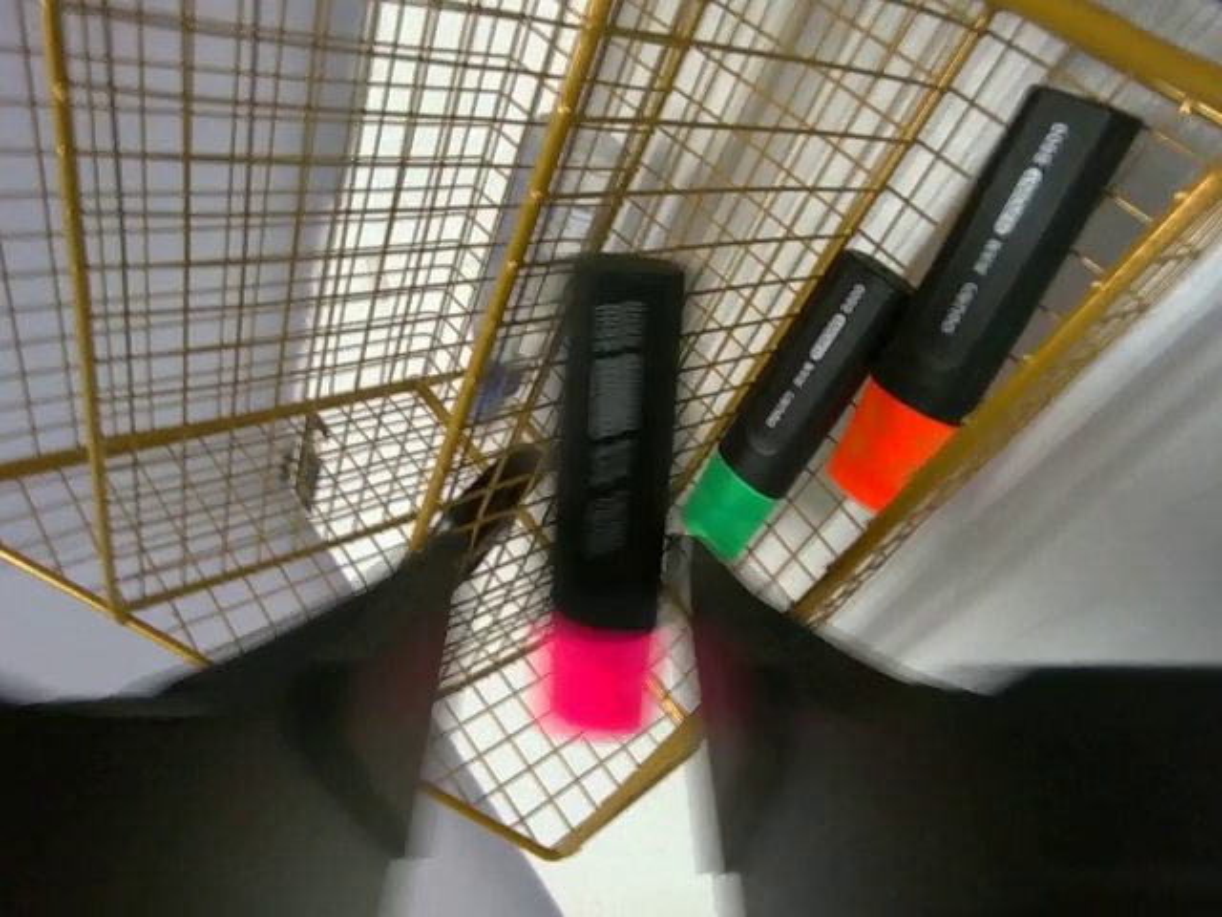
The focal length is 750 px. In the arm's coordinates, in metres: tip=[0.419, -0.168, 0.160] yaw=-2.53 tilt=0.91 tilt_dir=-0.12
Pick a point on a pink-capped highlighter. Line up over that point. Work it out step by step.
Pink-capped highlighter: pixel (625, 297)
Where the gripper would land: (569, 550)
Gap right in the image ≈ 0.021 m
Gap up in the image ≈ 0.052 m
Image right, in the arm's axes = (cos(yaw), sin(yaw)) = (cos(-2.53), sin(-2.53)) = (-0.819, -0.574)
Image up, in the arm's axes = (-sin(yaw), cos(yaw)) = (0.574, -0.819)
Move = gap right × image right + gap up × image up = 0.021 × (-0.819, -0.574) + 0.052 × (0.574, -0.819) = (0.013, -0.055) m
Target = tip + move = (0.419, -0.168) + (0.013, -0.055) = (0.432, -0.223) m
Distance to move = √(0.013² + (-0.055)²) = 0.057 m
Lined up already (within 0.02 m)? 0.057 ≥ 0.02, so no
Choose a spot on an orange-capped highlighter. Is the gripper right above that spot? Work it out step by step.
Orange-capped highlighter: pixel (1045, 176)
Where the gripper would land: (569, 550)
Gap right in the image ≈ 0.048 m
Gap up in the image ≈ 0.072 m
Image right, in the arm's axes = (cos(yaw), sin(yaw)) = (cos(-2.53), sin(-2.53)) = (-0.819, -0.574)
Image up, in the arm's axes = (-sin(yaw), cos(yaw)) = (0.574, -0.819)
Move = gap right × image right + gap up × image up = 0.048 × (-0.819, -0.574) + 0.072 × (0.574, -0.819) = (0.002, -0.087) m
Target = tip + move = (0.419, -0.168) + (0.002, -0.087) = (0.421, -0.255) m
Distance to move = √(0.002² + (-0.087)²) = 0.087 m
Lined up (within 0.02 m)? 0.087 ≥ 0.02, so no
